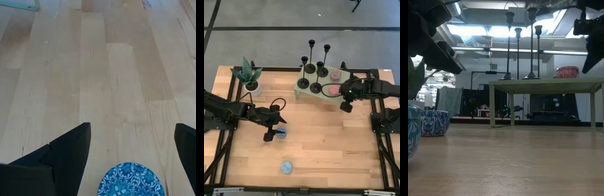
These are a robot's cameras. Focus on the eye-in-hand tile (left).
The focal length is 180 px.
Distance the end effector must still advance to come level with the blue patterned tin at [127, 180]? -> About 3.5 cm along the axis.
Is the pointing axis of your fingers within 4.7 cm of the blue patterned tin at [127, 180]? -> No.
